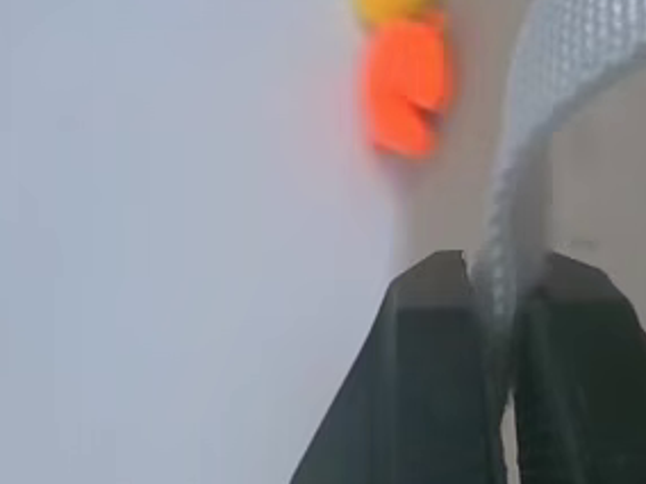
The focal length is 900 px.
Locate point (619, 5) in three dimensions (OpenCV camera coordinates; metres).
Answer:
(0.024, -0.019, 0.069)

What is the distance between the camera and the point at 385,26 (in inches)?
29.71

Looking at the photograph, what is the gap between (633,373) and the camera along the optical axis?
2.64 inches

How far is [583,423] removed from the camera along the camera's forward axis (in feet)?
0.208

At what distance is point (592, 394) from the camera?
65mm

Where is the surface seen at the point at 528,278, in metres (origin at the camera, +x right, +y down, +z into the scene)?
(0.019, 0.003, 0.081)

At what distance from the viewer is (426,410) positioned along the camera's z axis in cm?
6.6

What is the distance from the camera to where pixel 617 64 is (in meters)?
0.068

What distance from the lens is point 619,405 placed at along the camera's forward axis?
65mm

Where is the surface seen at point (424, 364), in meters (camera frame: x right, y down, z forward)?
(0.008, 0.010, 0.069)

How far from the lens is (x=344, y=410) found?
7.0 centimetres

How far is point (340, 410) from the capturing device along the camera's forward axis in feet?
0.229
